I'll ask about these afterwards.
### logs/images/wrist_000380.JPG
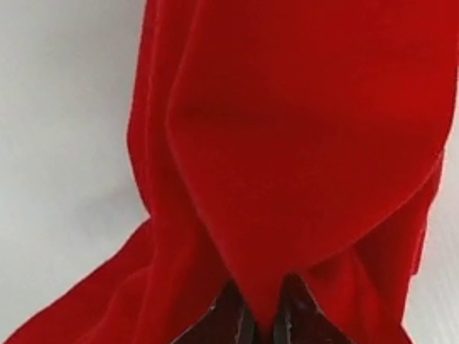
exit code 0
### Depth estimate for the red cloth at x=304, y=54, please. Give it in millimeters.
approximately 158 millimeters

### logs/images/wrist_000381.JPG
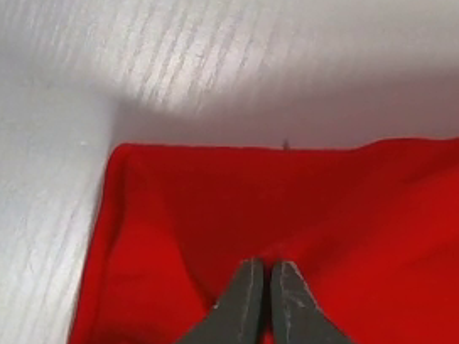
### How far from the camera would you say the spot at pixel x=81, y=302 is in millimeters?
approximately 227 millimeters

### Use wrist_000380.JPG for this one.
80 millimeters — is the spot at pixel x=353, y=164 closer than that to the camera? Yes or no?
no

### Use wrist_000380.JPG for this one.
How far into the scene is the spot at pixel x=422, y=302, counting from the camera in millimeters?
approximately 265 millimeters

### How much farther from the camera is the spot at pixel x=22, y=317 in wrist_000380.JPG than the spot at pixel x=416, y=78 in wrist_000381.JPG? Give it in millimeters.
82 millimeters

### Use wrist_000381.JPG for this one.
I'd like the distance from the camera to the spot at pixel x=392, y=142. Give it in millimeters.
approximately 245 millimeters

